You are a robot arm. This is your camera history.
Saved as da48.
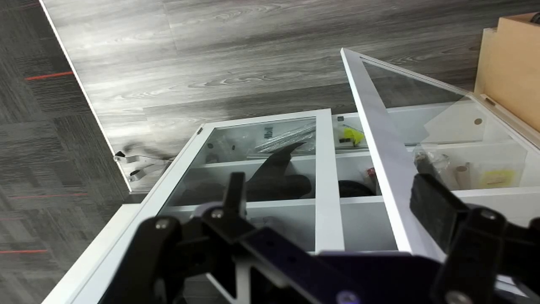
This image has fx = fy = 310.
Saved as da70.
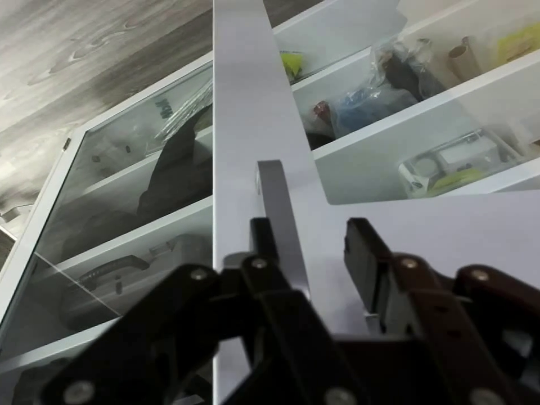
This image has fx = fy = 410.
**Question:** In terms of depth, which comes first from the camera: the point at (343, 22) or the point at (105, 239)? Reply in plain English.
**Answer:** The closer one is the point at (105, 239).

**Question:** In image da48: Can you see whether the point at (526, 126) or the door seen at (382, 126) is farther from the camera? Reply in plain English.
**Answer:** Probably the point at (526, 126).

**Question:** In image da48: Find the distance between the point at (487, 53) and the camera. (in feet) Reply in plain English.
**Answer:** It's about 4.1 feet away.

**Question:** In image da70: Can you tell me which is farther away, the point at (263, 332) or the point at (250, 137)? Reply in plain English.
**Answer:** That would be the point at (250, 137).

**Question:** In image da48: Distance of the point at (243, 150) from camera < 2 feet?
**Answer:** nope

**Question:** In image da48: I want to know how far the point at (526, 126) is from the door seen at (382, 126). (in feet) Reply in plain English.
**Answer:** Around 2.4 feet.

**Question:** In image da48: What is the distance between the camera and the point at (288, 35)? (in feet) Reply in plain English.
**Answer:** Its depth is about 4.4 feet.

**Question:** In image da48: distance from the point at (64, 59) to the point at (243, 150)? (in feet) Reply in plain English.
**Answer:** Looks like 3.3 feet.

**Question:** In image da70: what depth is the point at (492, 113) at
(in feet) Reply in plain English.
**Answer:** Maybe 2.3 feet.

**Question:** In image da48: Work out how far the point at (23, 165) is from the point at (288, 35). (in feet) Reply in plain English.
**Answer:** About 6.0 feet apart.

